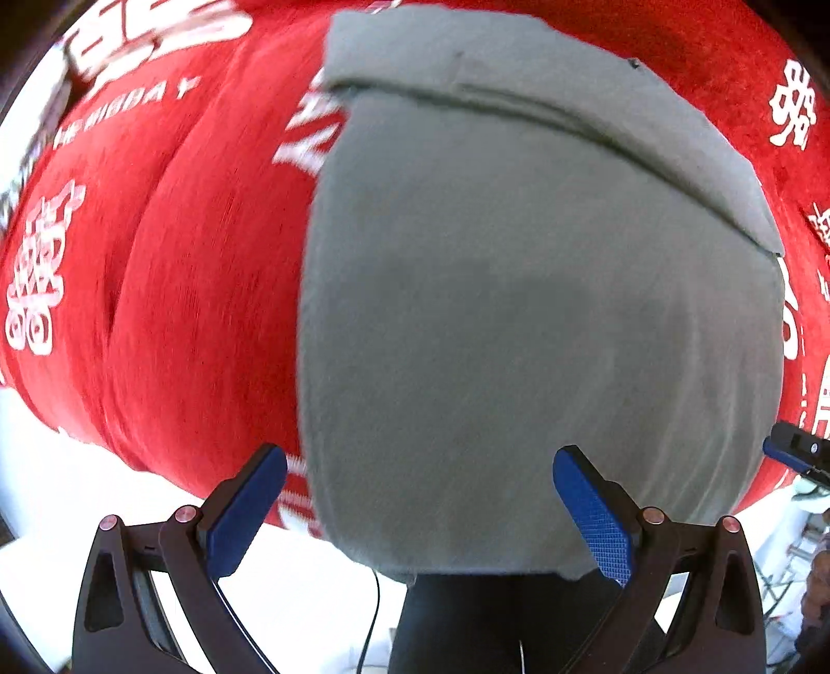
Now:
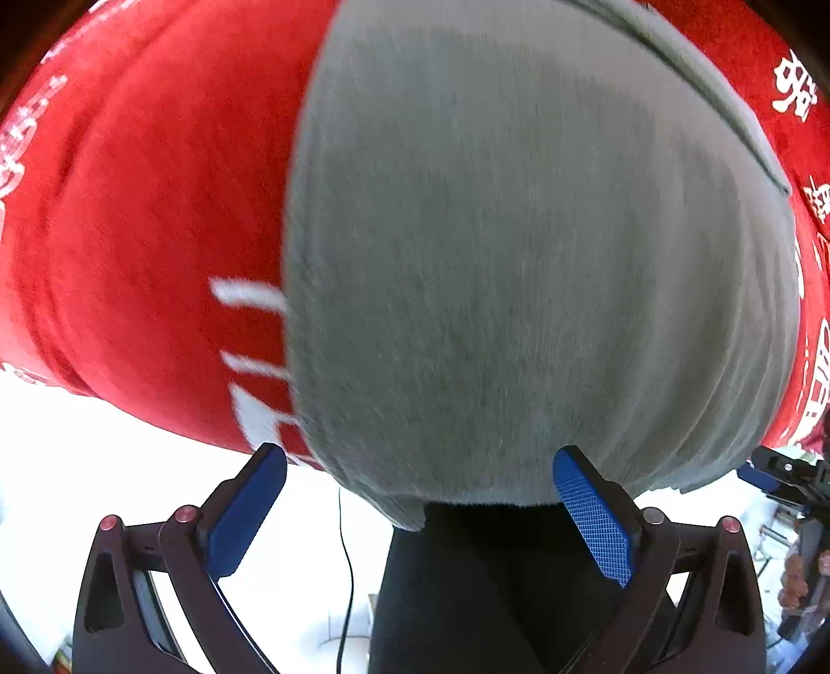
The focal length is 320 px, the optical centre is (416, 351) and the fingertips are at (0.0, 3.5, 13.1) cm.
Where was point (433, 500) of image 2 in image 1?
[424, 572]
